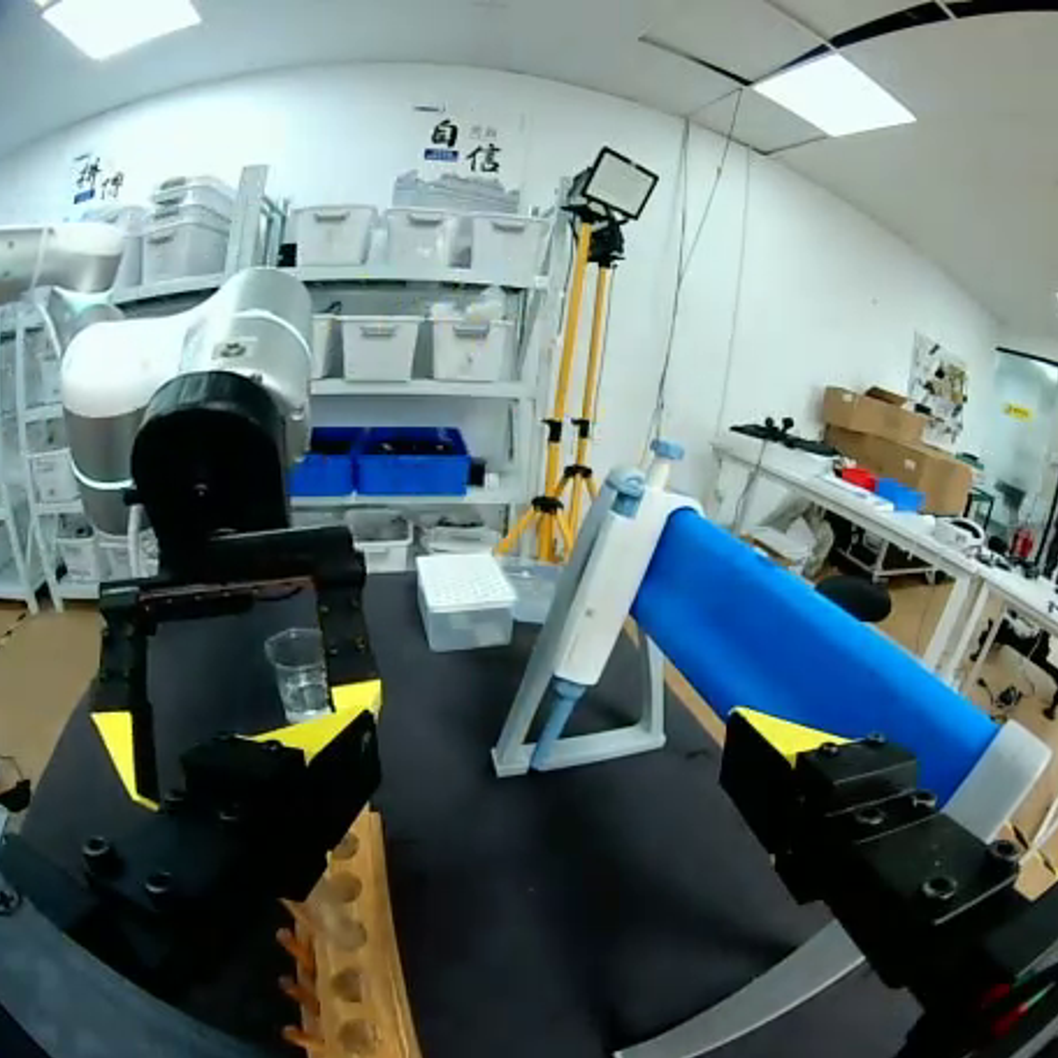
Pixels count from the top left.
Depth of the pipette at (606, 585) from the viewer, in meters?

0.261

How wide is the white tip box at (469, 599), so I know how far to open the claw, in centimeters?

11.3

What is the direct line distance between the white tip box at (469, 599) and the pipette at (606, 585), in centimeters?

32.1

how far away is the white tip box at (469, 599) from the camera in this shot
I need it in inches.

21.8

